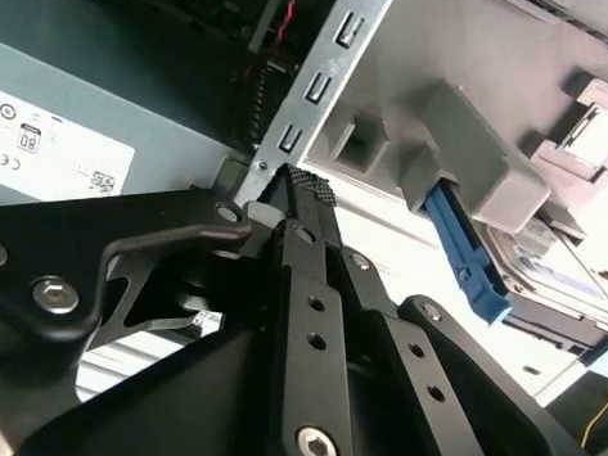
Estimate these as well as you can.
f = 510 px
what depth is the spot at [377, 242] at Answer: 42.9 centimeters
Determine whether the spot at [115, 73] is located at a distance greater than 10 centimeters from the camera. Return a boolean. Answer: True
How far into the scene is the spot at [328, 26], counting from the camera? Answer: 17.0 centimeters
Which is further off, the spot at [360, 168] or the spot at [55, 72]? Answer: The spot at [360, 168]
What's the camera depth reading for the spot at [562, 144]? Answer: 36.6 centimeters
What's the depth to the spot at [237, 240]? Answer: 10.8 centimeters
